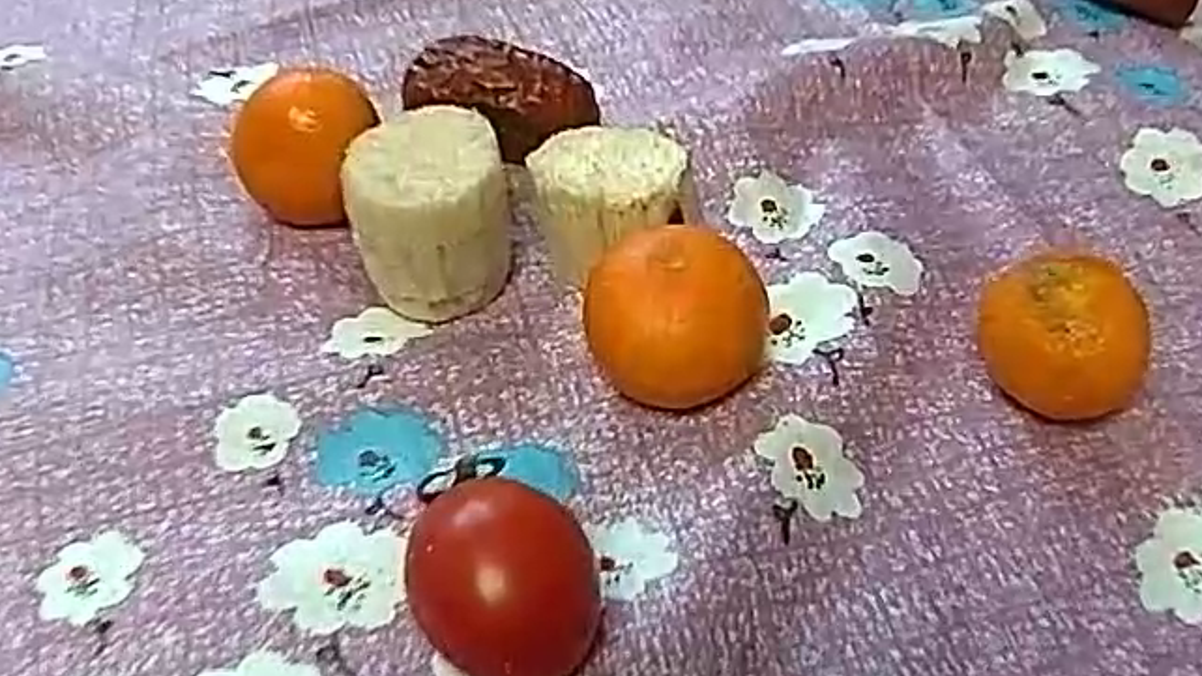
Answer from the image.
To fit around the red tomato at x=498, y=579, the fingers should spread 0.030 m.
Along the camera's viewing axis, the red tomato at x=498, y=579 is 0.164 m out.
